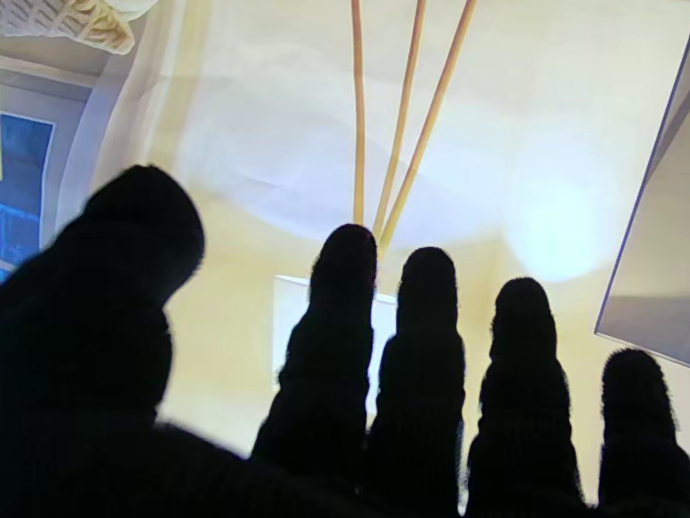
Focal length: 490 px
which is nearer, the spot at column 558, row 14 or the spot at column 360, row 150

the spot at column 558, row 14

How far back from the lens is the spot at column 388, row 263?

65.2cm

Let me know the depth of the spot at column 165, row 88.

67.4cm

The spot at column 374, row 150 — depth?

63.8cm

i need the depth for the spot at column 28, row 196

69.3cm

